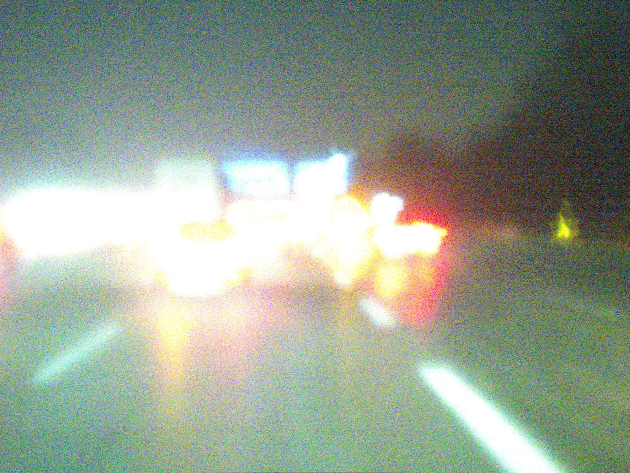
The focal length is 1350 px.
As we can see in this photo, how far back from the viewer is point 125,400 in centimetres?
1120

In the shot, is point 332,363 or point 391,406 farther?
point 332,363

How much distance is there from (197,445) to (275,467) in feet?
3.33

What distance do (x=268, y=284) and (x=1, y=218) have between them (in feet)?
36.6

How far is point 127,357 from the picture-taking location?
14.8m

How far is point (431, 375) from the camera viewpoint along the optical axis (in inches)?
523

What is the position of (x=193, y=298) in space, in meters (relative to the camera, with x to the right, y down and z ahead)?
(-1.97, 1.01, 21.91)

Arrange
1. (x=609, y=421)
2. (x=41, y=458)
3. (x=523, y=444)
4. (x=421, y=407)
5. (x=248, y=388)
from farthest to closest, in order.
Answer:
1. (x=248, y=388)
2. (x=421, y=407)
3. (x=609, y=421)
4. (x=523, y=444)
5. (x=41, y=458)

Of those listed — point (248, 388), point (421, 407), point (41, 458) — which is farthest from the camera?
point (248, 388)

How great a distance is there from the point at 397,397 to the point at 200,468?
3.53 meters

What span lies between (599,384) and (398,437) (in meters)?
3.87

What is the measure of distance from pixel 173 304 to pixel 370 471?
13.9 metres

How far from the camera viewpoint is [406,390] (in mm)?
12289

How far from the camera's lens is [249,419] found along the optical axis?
10.3m

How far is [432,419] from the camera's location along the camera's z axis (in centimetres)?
1051

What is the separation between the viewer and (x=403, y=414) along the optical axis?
34.8 ft

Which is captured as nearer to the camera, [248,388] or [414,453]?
[414,453]

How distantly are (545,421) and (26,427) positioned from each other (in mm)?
3895

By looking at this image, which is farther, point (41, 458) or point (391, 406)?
point (391, 406)

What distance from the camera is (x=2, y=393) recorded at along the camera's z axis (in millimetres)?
11494

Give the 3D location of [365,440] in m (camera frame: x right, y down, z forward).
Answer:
(0.35, 1.40, 9.36)

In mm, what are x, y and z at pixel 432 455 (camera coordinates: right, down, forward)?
(763, 1402, 8739)

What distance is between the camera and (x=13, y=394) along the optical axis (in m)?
11.7
